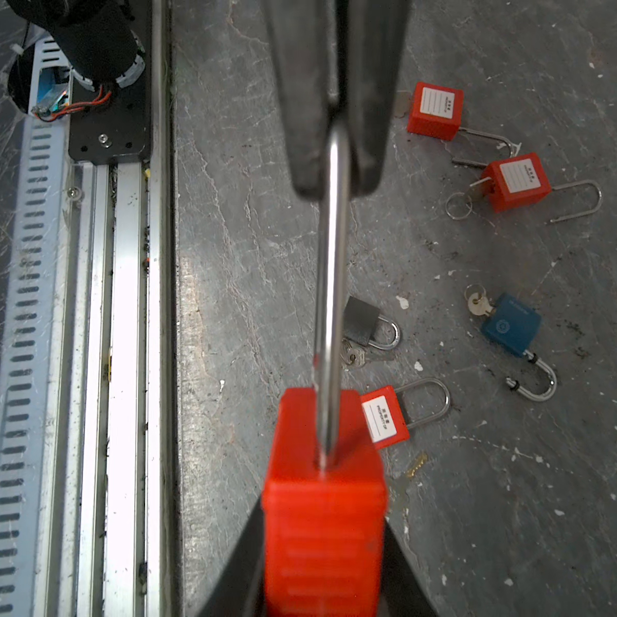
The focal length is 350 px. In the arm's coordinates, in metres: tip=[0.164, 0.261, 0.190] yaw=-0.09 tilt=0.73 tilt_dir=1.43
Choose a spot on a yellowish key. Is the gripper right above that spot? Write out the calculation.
Yellowish key: at (417, 463)
Spot straight below the gripper: (314, 506)
Error right in the image ≈ 0.087 m
Error up in the image ≈ -0.015 m (measured in the arm's xy plane; from this camera angle, the point appears above the landing spot)
Image right, in the arm's axes = (cos(yaw), sin(yaw)) = (cos(-0.09), sin(-0.09)) = (0.996, -0.090)
Image up, in the arm's axes = (-sin(yaw), cos(yaw)) = (0.090, 0.996)
Move = error right × image right + error up × image up = 0.087 × (0.996, -0.090) + (-0.015) × (0.090, 0.996) = (0.085, -0.023) m
Goal = tip + move = (0.164, 0.261) + (0.085, -0.023) = (0.249, 0.238) m
Length of the move = √(0.085² + (-0.023)²) = 0.088 m
Lined up (within 0.02 m)? 0.088 ≥ 0.02, so no
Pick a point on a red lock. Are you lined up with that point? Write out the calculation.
Red lock: at (324, 513)
Spot straight below the gripper: (314, 506)
Error right in the image ≈ 0.000 m
Error up in the image ≈ 0.009 m (measured in the arm's xy plane; from this camera angle, the point appears below the landing spot)
Image right, in the arm's axes = (cos(yaw), sin(yaw)) = (cos(-0.09), sin(-0.09)) = (0.996, -0.090)
Image up, in the arm's axes = (-sin(yaw), cos(yaw)) = (0.090, 0.996)
Move = error right × image right + error up × image up = 0.000 × (0.996, -0.090) + 0.009 × (0.090, 0.996) = (0.001, 0.009) m
Goal = tip + move = (0.164, 0.261) + (0.001, 0.009) = (0.165, 0.270) m
Length of the move = √(0.001² + 0.009²) = 0.009 m
Lined up (within 0.02 m)? 0.009 < 0.02, so yes
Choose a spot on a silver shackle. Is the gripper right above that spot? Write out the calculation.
Silver shackle: at (333, 268)
Spot straight below the gripper: (314, 506)
Error right in the image ≈ 0.001 m
Error up in the image ≈ 0.044 m
Image right, in the arm's axes = (cos(yaw), sin(yaw)) = (cos(-0.09), sin(-0.09)) = (0.996, -0.090)
Image up, in the arm's axes = (-sin(yaw), cos(yaw)) = (0.090, 0.996)
Move = error right × image right + error up × image up = 0.001 × (0.996, -0.090) + 0.044 × (0.090, 0.996) = (0.005, 0.044) m
Goal = tip + move = (0.164, 0.261) + (0.005, 0.044) = (0.169, 0.305) m
Length of the move = √(0.005² + 0.044²) = 0.044 m
Lined up (within 0.02 m)? 0.044 ≥ 0.02, so no
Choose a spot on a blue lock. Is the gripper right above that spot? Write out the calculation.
Blue lock: at (510, 323)
Spot straight below the gripper: (314, 506)
Error right in the image ≈ 0.167 m
Error up in the image ≈ 0.084 m
Image right, in the arm's axes = (cos(yaw), sin(yaw)) = (cos(-0.09), sin(-0.09)) = (0.996, -0.090)
Image up, in the arm's axes = (-sin(yaw), cos(yaw)) = (0.090, 0.996)
Move = error right × image right + error up × image up = 0.167 × (0.996, -0.090) + 0.084 × (0.090, 0.996) = (0.174, 0.069) m
Goal = tip + move = (0.164, 0.261) + (0.174, 0.069) = (0.338, 0.330) m
Length of the move = √(0.174² + 0.069²) = 0.187 m
Lined up (within 0.02 m)? 0.187 ≥ 0.02, so no
